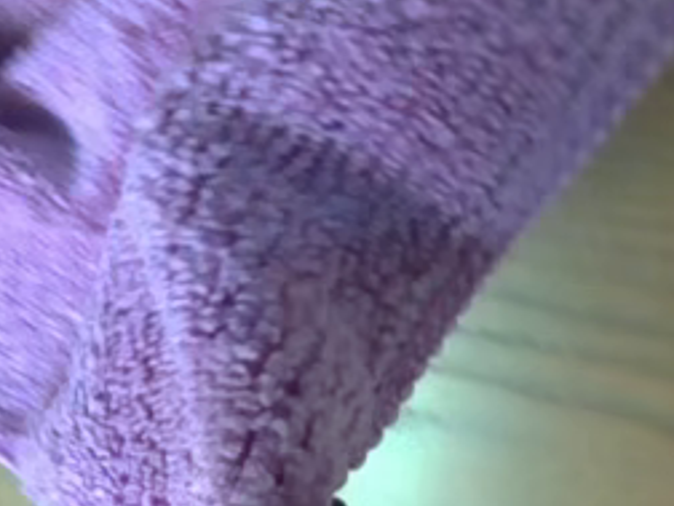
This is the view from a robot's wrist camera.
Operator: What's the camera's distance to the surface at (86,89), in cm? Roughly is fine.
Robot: It's roughly 16 cm from the lens.
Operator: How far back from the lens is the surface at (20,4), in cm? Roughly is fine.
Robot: Close to 16 cm.
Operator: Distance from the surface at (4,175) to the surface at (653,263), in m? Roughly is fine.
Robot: Just about 0.12 m.
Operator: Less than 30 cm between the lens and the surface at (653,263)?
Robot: Yes.
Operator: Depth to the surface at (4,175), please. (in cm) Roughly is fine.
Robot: About 16 cm from the camera.
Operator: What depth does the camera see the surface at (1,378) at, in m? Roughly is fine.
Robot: 0.19 m or so.
